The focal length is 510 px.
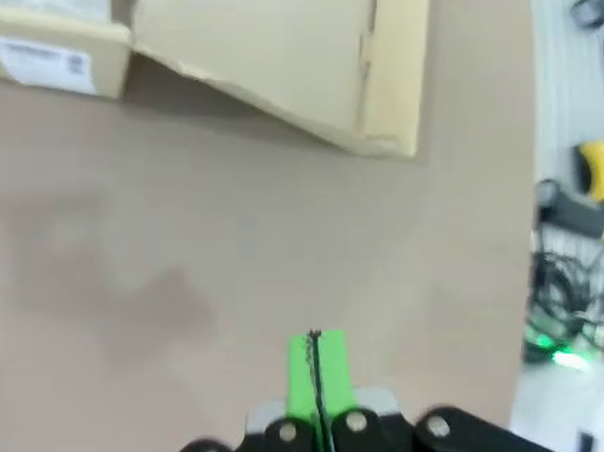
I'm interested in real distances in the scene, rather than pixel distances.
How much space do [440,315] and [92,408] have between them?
0.922ft

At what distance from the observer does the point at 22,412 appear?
11.37 inches

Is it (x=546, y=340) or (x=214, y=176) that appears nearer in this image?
(x=214, y=176)

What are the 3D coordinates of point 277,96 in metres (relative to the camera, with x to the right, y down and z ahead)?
(-0.014, -0.074, 0.287)

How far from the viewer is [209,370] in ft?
1.116

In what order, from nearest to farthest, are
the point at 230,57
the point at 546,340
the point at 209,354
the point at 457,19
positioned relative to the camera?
the point at 230,57 → the point at 209,354 → the point at 457,19 → the point at 546,340

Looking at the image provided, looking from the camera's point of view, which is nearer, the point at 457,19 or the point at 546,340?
the point at 457,19

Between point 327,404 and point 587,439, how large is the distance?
1.761ft

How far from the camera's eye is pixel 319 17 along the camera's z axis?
32.7cm

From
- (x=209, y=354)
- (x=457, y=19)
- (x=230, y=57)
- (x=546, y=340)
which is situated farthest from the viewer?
(x=546, y=340)

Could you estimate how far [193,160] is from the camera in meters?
0.336

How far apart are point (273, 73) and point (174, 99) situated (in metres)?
0.084

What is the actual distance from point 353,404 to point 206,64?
0.181 metres

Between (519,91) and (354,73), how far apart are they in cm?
18.5

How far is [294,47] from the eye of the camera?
0.301m

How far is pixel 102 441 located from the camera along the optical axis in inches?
12.20

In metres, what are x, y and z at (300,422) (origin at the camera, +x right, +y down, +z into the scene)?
(0.000, 0.042, 0.104)

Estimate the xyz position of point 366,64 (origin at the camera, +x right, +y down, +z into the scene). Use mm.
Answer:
(50, -126, 387)

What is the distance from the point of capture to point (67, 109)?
0.302m

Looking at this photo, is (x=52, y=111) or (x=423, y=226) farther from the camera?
(x=423, y=226)

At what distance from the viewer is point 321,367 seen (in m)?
0.124

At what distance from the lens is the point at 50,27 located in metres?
0.193

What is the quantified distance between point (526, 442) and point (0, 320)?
306 mm
